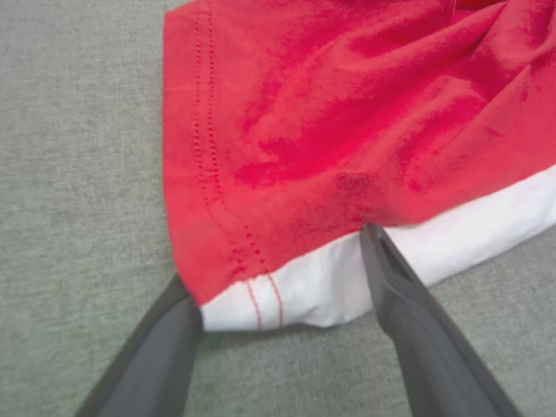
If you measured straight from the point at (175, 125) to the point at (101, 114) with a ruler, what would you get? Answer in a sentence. The point at (175, 125) and the point at (101, 114) are 3.4 cm apart.
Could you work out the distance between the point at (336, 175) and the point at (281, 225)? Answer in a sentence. The direct distance between the point at (336, 175) and the point at (281, 225) works out to 2.6 cm.
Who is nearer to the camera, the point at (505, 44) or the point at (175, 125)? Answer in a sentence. Between the point at (505, 44) and the point at (175, 125), the one that comes first in depth is the point at (175, 125).
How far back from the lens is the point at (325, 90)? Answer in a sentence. Relative to the camera, the point at (325, 90) sits at a depth of 13.5 cm.
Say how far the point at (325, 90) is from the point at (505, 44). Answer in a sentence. In the real scene, the point at (325, 90) and the point at (505, 44) are separated by 9.6 cm, point to point.
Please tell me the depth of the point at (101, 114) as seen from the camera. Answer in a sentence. The estimated depth of the point at (101, 114) from the camera is 13.8 cm.
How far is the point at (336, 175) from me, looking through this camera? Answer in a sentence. The distance between the camera and the point at (336, 175) comes out to 11.6 cm.
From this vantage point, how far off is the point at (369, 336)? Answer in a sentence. Relative to the camera, the point at (369, 336) sits at a depth of 11.0 cm.
